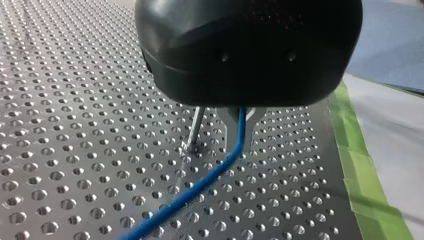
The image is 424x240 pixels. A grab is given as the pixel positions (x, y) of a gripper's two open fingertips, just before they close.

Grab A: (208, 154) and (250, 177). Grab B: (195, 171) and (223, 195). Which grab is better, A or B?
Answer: B

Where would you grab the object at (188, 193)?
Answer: [[185, 163], [233, 207]]

